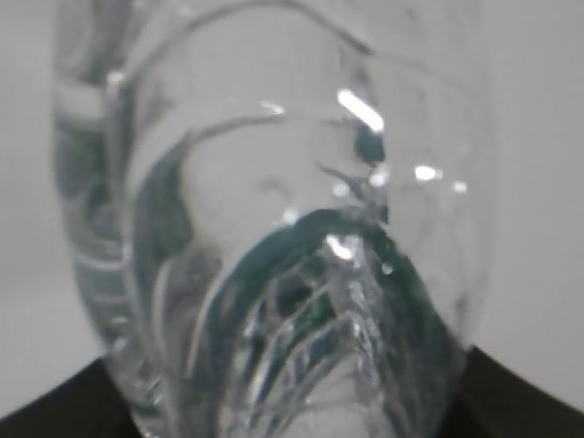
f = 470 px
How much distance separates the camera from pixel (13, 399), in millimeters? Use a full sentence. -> Pixel (13, 399) has a depth from the camera of 316 mm.
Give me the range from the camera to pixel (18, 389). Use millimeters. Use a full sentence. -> The distance from the camera to pixel (18, 389) is 319 mm.
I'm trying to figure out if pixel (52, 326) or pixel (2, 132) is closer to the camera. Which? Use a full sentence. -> Looking at pixel (52, 326) and pixel (2, 132), what sits nearer the lens is pixel (2, 132).
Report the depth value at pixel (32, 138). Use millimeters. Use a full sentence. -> The z-distance from the camera to pixel (32, 138) is 285 mm.
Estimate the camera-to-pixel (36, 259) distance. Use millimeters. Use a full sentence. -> The camera sees pixel (36, 259) at a depth of 306 mm.
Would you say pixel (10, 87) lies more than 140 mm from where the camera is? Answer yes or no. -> yes
